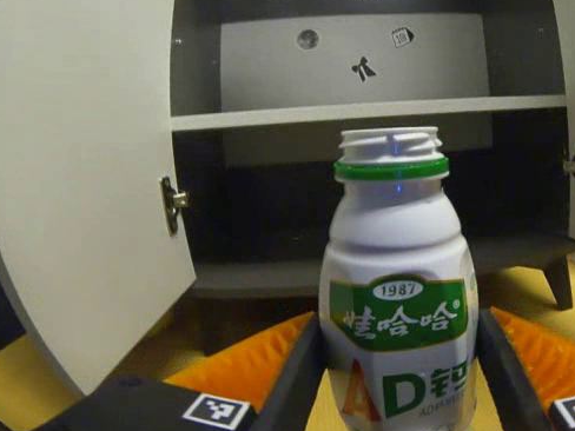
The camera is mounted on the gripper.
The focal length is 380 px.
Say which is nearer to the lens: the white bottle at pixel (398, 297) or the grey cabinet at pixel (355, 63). the white bottle
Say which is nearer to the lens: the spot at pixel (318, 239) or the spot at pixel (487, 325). the spot at pixel (487, 325)
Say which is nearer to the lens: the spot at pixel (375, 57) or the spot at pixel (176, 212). the spot at pixel (176, 212)
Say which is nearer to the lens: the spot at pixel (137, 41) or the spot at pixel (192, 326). the spot at pixel (137, 41)
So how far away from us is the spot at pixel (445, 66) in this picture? around 0.584 m
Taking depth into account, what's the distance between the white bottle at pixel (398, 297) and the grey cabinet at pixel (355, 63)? around 0.594 m
